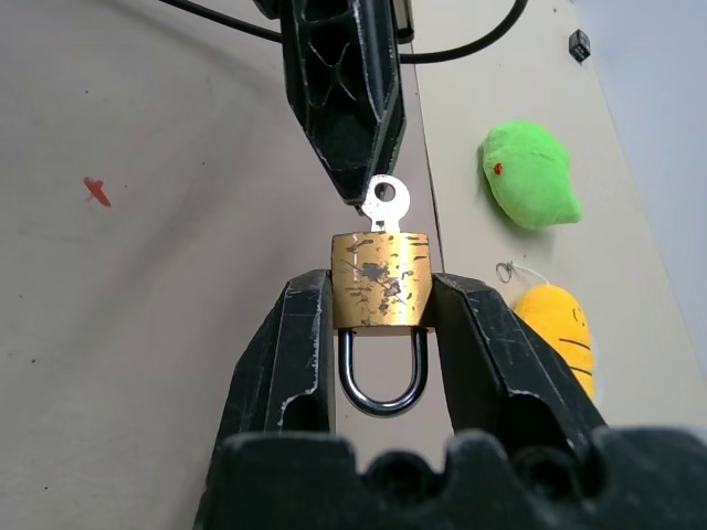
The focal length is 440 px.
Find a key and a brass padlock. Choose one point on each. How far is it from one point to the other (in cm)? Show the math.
Key: at (387, 202), depth ≈ 11.1 cm
Brass padlock: at (381, 281), depth ≈ 9.8 cm
Difference across the image ≈ 1.9 cm
Depth difference = 11.1 − 9.8 = 1.3 cm
Distance = √(difference across the image² + depth difference²) = √(1.9² + 1.3²) = 2.3 cm
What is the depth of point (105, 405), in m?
0.168
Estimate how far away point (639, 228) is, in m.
0.513
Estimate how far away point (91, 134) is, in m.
0.202
